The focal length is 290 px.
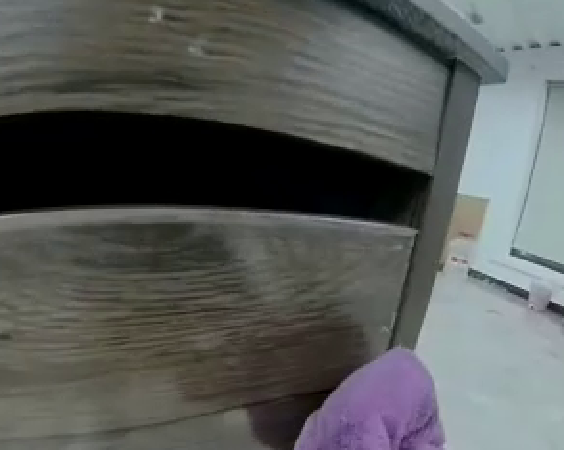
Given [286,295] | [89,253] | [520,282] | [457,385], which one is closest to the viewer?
[89,253]

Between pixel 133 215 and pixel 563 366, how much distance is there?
2.071 metres

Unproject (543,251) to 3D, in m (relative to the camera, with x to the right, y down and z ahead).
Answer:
(2.887, 0.103, 2.480)

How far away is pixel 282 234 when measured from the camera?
96 mm

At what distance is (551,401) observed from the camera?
77.0 cm

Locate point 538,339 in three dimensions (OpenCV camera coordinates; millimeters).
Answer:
(1759, 689, 1404)

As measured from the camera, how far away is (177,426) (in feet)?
0.297

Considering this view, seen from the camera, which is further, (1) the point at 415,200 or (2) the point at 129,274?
(1) the point at 415,200

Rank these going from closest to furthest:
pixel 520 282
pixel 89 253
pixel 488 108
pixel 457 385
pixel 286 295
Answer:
pixel 89 253, pixel 286 295, pixel 457 385, pixel 520 282, pixel 488 108

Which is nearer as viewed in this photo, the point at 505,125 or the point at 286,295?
the point at 286,295

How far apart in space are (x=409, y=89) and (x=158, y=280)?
4.21 inches

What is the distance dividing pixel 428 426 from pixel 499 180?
3.903 metres

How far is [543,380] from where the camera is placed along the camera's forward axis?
3.062 feet

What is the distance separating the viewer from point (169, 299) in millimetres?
86

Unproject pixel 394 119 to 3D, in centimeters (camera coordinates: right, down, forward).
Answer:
(3.8, -4.0, 10.2)

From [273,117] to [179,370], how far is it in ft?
0.280

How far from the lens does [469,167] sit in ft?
11.047

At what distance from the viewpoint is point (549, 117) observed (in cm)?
256.1

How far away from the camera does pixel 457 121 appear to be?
11.4cm

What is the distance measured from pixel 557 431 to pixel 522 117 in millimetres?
3511

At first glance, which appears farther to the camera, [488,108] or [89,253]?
[488,108]

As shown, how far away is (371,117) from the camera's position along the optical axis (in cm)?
9.9

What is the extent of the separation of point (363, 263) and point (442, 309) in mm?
2152
